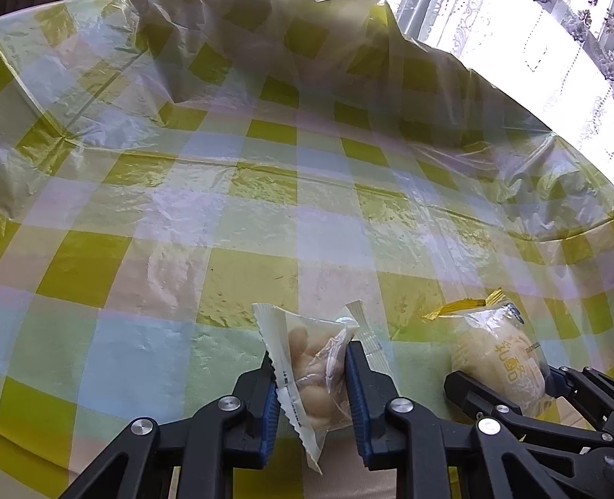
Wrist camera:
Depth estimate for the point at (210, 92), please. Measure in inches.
Around 13.3 inches.

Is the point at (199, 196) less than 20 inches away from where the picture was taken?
Yes

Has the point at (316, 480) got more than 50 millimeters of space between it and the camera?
Yes

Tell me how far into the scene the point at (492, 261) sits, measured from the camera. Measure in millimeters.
The point at (492, 261) sits about 263 millimeters away.

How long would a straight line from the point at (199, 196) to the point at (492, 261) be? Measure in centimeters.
Roughly 28.4 centimeters.

